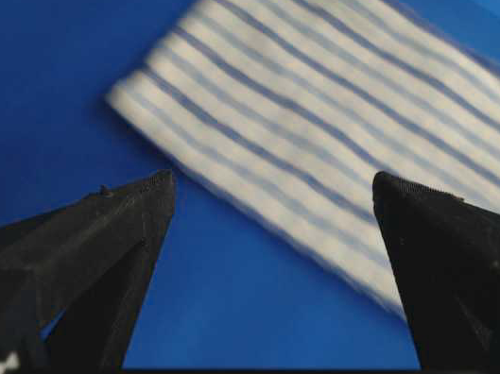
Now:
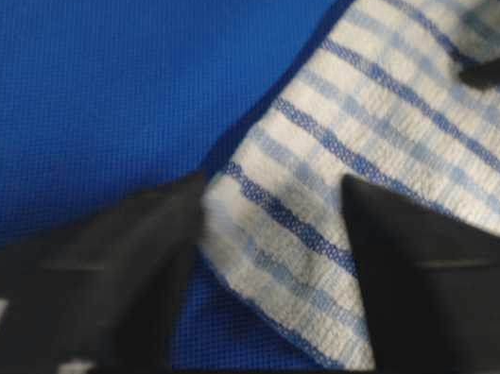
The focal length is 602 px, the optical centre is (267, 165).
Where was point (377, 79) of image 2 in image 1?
[252, 25]
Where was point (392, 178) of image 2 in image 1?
[261, 83]
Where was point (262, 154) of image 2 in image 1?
[178, 70]
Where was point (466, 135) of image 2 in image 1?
[308, 58]
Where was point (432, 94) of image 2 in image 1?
[287, 34]
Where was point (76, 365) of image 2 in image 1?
on the gripper
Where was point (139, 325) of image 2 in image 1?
on the gripper
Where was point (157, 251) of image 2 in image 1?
on the gripper
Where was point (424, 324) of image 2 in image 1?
on the gripper
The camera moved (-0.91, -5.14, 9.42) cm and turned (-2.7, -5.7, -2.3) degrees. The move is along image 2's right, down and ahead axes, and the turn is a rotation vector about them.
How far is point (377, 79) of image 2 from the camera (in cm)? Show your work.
Match in image 1: (252, 25)
Lens distortion: small
Corrected for the turn = (252, 25) rotated by (2.7, 5.7, 2.3) degrees = (318, -5)
Parallax in y = -5 - 79 = -84 px
Pixels from centre = -5 - 165 = -170 px
Depth = (focal length * move down - pixels from centre * move ahead) / parallax = (602 * (-5.14) - (-170) * 9.42) / (-84) = (-3094.28 - (-1601.4)) / (-84) = -1492.88 / (-84) = 17.8 cm
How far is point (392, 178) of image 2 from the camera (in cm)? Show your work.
Match in image 1: (261, 83)
Lens distortion: small
Corrected for the turn = (261, 83) rotated by (2.7, 5.7, 2.3) degrees = (325, 55)
Parallax in y = 55 - 178 = -123 px
Pixels from centre = 55 - 165 = -110 px
Depth = (focal length * move down - pixels from centre * move ahead) / parallax = (602 * (-5.14) - (-110) * 9.42) / (-123) = (-3094.28 - (-1036.2)) / (-123) = -2058.08 / (-123) = 16.7 cm
